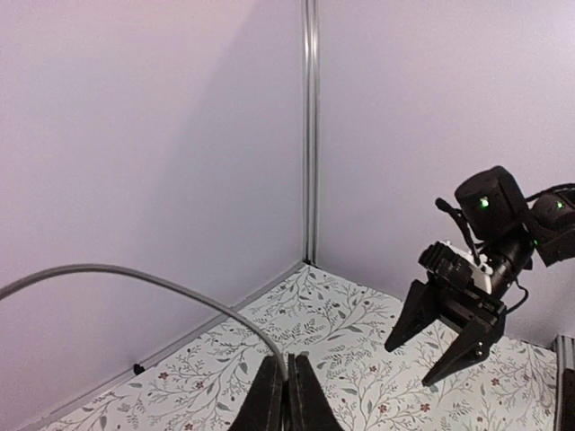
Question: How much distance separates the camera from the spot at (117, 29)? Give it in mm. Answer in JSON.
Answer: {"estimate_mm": 358}

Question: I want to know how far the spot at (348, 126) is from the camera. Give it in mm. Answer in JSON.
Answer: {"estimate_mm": 716}

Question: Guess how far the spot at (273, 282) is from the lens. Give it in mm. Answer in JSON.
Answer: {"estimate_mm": 791}

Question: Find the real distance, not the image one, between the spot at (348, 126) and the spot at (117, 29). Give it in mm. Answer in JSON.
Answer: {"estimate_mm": 546}

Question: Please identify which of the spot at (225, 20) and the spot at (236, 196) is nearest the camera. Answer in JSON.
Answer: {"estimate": "spot at (225, 20)"}

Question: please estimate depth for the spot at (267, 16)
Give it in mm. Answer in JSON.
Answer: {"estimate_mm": 574}

